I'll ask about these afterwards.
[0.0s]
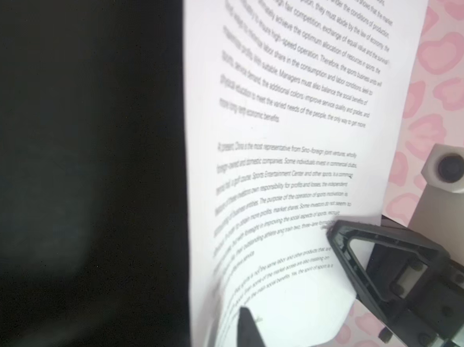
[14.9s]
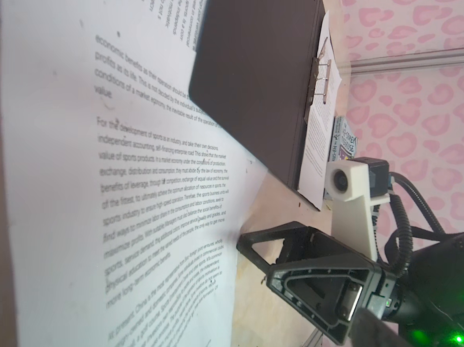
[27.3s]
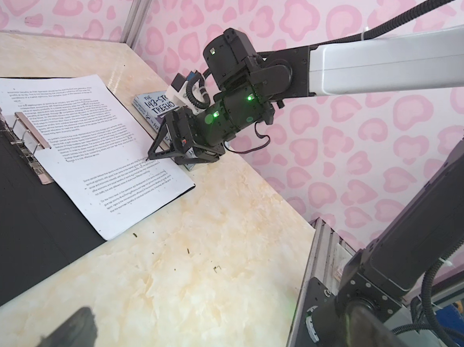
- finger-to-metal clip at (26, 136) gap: 38 centimeters
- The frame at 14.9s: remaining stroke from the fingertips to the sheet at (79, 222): 4 centimeters
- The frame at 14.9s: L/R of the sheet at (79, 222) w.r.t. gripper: Left
